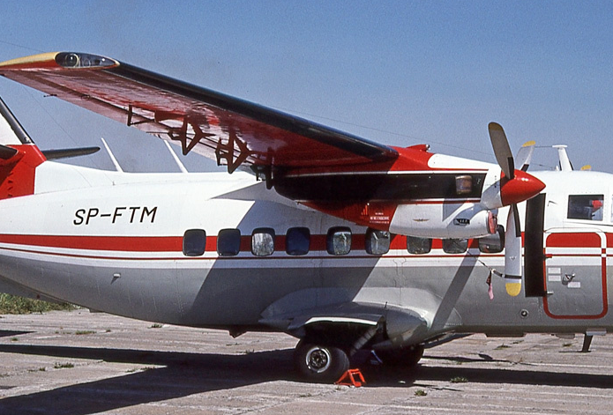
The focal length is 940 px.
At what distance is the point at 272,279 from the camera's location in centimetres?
1614

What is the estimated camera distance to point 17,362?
1767 centimetres

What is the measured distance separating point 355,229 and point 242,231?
6.77 ft

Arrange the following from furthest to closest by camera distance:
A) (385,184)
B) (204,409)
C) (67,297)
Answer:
1. (67,297)
2. (385,184)
3. (204,409)

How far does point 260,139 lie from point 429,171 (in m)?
2.66

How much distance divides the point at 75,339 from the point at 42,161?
603 cm

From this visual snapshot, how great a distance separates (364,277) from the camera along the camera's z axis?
15554 millimetres

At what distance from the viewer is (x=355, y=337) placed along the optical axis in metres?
15.4

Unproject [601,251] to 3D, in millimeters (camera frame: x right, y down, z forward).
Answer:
(4564, 681, 14507)

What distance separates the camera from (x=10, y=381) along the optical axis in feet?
49.7

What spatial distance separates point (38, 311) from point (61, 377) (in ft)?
59.9

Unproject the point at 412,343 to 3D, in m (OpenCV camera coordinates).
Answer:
(1.77, 2.27, 15.68)

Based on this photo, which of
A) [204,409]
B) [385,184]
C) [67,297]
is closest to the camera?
[204,409]

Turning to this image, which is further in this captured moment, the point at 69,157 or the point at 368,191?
the point at 69,157

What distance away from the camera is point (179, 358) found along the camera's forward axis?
19216 mm

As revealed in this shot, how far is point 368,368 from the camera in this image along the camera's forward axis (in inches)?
685

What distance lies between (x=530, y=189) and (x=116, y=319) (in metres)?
20.6

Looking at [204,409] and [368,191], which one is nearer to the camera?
[204,409]

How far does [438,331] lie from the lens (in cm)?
1542

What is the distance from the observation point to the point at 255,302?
53.7ft

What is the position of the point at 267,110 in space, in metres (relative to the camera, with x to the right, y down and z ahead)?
(-0.54, -1.36, 13.34)

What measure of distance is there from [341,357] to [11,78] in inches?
272
